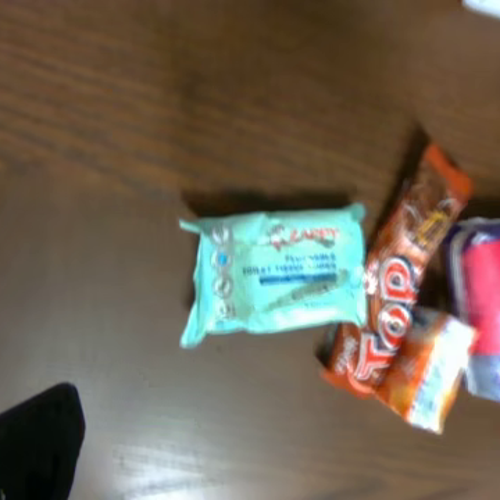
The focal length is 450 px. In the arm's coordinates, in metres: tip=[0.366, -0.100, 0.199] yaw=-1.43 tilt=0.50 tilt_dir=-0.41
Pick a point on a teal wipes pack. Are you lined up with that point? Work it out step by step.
Teal wipes pack: pixel (279, 270)
Spot straight below the gripper: (210, 297)
Offset right in the image ≈ 0.044 m
Offset up in the image ≈ 0.015 m
Image right, in the arm's axes = (cos(yaw), sin(yaw)) = (cos(-1.43), sin(-1.43)) = (0.140, -0.990)
Image up, in the arm's axes = (-sin(yaw), cos(yaw)) = (0.990, 0.140)
Move = offset right · image right + offset up · image up = 0.044 · (0.140, -0.990) + 0.015 · (0.990, 0.140) = (0.021, -0.041) m
Target = tip + move = (0.366, -0.100) + (0.021, -0.041) = (0.387, -0.141) m
Length of the move = √(0.021² + (-0.041)²) = 0.046 m
Lined up (within 0.02 m)? 0.046 ≥ 0.02, so no
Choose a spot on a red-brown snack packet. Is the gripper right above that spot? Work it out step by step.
Red-brown snack packet: pixel (360, 349)
Spot straight below the gripper: (210, 297)
Offset right in the image ≈ 0.101 m
Offset up in the image ≈ -0.040 m
Image right, in the arm's axes = (cos(yaw), sin(yaw)) = (cos(-1.43), sin(-1.43)) = (0.140, -0.990)
Image up, in the arm's axes = (-sin(yaw), cos(yaw)) = (0.990, 0.140)
Move = offset right · image right + offset up · image up = 0.101 · (0.140, -0.990) + (-0.040) · (0.990, 0.140) = (-0.025, -0.106) m
Target = tip + move = (0.366, -0.100) + (-0.025, -0.106) = (0.341, -0.206) m
Length of the move = √((-0.025)² + (-0.106)²) = 0.109 m
Lined up (within 0.02 m)? 0.109 ≥ 0.02, so no
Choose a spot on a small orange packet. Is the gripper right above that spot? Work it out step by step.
Small orange packet: pixel (418, 386)
Spot straight below the gripper: (210, 297)
Offset right in the image ≈ 0.130 m
Offset up in the image ≈ -0.059 m
Image right, in the arm's axes = (cos(yaw), sin(yaw)) = (cos(-1.43), sin(-1.43)) = (0.140, -0.990)
Image up, in the arm's axes = (-sin(yaw), cos(yaw)) = (0.990, 0.140)
Move = offset right · image right + offset up · image up = 0.130 · (0.140, -0.990) + (-0.059) · (0.990, 0.140) = (-0.040, -0.137) m
Target = tip + move = (0.366, -0.100) + (-0.040, -0.137) = (0.326, -0.237) m
Length of the move = √((-0.040)² + (-0.137)²) = 0.143 m
Lined up (within 0.02 m)? 0.143 ≥ 0.02, so no
